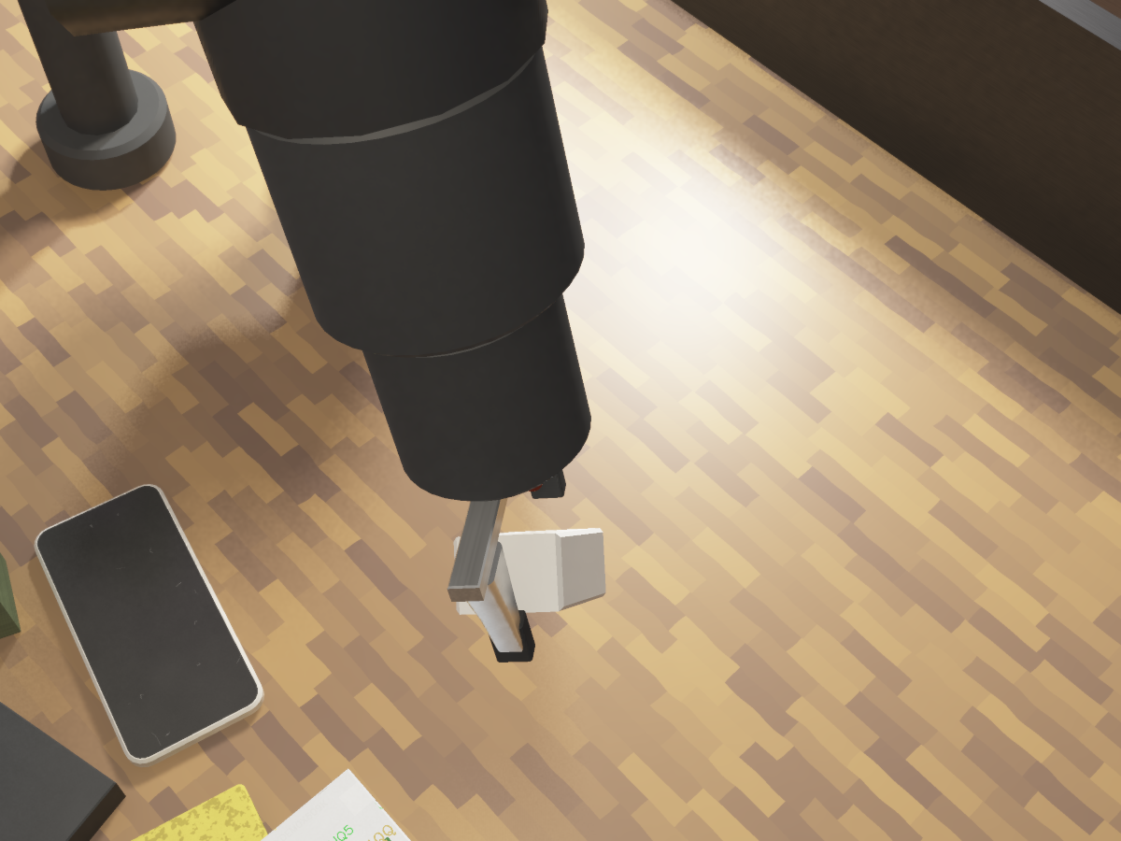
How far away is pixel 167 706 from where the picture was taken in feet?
2.311

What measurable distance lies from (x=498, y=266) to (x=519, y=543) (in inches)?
4.15

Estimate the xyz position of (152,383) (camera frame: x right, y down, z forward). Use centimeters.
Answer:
(-23.2, -2.1, 81.9)

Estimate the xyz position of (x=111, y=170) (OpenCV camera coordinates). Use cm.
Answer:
(-27.4, -15.3, 88.0)

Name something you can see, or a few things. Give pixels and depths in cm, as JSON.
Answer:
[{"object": "phone", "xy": [148, 625], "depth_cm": 72.8}]

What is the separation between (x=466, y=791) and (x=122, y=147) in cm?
44.6

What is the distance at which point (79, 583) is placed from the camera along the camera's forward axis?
0.741 meters

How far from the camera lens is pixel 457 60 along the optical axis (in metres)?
0.308

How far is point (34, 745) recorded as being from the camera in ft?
2.232

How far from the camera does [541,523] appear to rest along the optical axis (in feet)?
2.535

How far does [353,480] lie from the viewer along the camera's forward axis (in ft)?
2.578

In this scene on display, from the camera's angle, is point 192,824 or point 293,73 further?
point 192,824

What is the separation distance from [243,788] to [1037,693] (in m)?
0.391

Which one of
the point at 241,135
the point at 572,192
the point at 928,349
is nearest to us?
the point at 572,192

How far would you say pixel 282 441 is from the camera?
0.799 m

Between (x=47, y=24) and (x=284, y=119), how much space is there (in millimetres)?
563

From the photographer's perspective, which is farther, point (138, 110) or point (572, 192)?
point (138, 110)

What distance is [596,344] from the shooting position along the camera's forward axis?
0.839m
